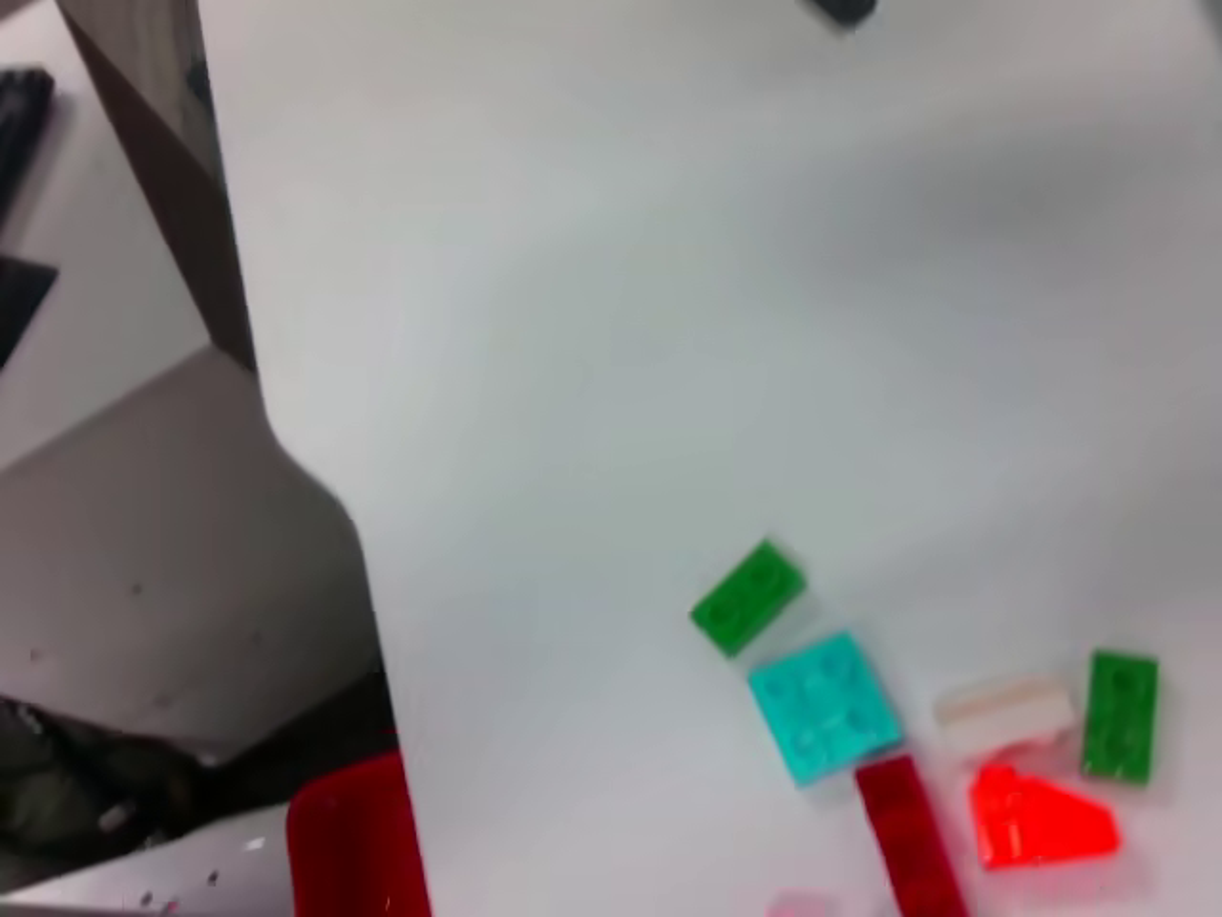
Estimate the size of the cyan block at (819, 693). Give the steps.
True size: about 3.3 cm
Endpoints: (800, 650), (851, 765)
Apparent size = sqrt((851 - 800)^2 + (765 - 650)^2) = 126 px
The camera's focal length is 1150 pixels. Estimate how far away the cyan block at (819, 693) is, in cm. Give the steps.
Depth = focal length * true size / apparent size = 1150 * 3.3 / 126 = 30.1 cm
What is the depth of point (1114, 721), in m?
0.291
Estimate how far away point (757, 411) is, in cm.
35.8
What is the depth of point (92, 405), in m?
0.668
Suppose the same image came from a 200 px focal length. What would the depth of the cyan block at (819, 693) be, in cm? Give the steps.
Depth = focal length * true size / apparent size = 200 * 3.3 / 126 = 5.2 cm
